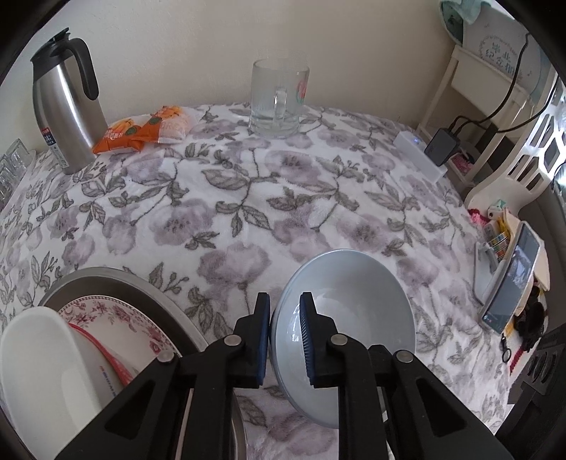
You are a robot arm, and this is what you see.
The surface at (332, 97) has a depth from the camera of 39.3 cm.
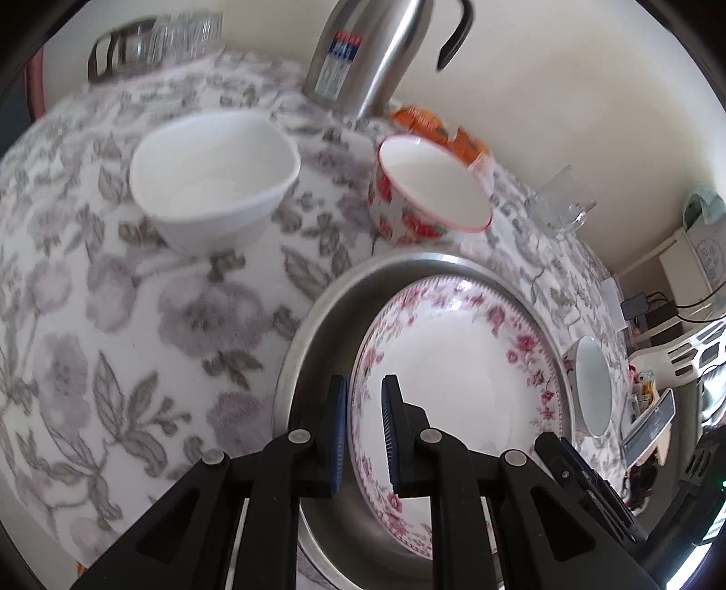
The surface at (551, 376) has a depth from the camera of 18.6 cm.
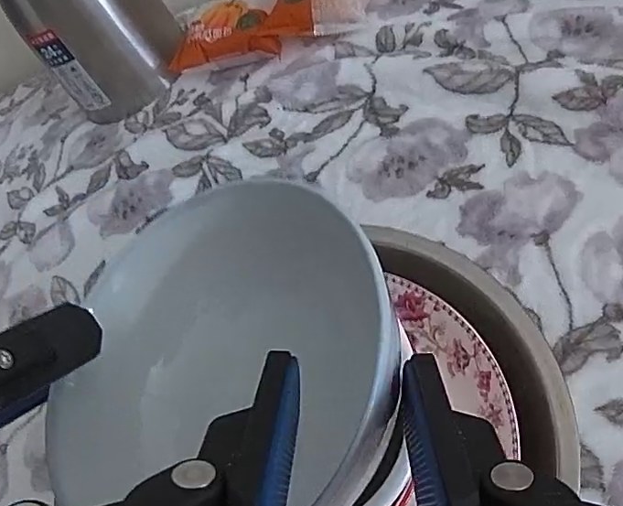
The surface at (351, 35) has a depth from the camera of 42.0 cm.
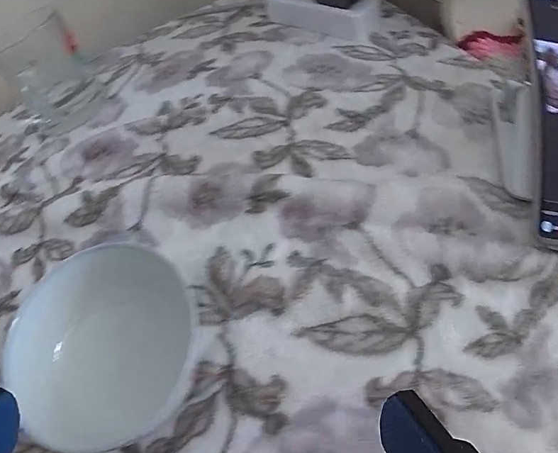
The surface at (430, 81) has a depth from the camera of 33.7 cm.
